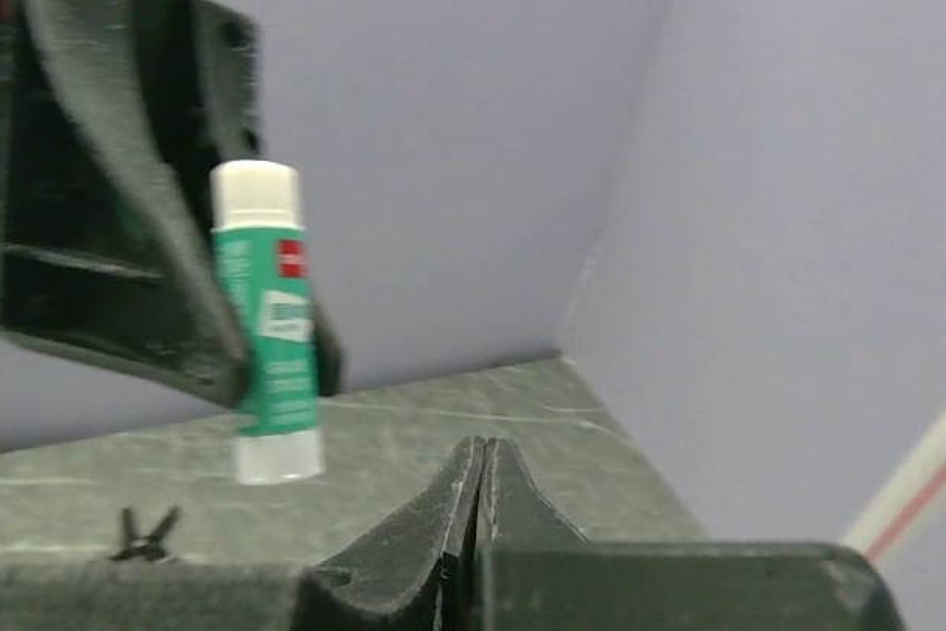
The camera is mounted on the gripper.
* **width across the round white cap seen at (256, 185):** 20 mm.
